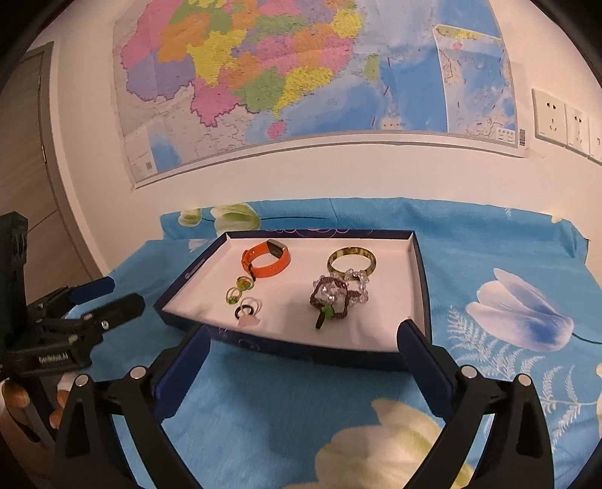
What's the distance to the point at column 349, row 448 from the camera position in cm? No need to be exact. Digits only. 12
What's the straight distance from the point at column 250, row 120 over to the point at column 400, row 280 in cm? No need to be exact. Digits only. 36
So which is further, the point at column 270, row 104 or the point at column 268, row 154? point at column 268, row 154
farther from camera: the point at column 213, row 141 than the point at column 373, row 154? Yes.
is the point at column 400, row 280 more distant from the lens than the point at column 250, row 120 No.
